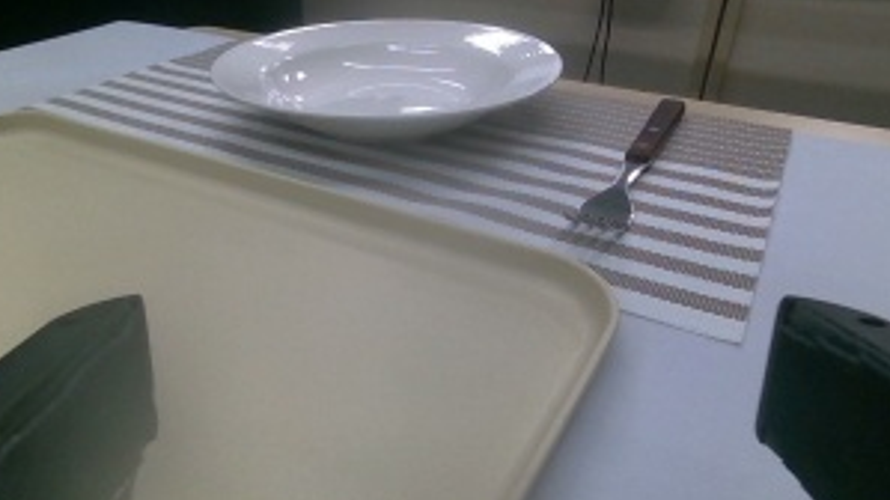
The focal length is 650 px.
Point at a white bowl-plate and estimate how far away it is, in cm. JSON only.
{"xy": [385, 69], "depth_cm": 45.6}
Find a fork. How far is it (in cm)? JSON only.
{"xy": [626, 177], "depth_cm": 32.3}
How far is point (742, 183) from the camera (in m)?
0.320
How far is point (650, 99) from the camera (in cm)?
42.6
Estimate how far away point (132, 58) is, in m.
0.535
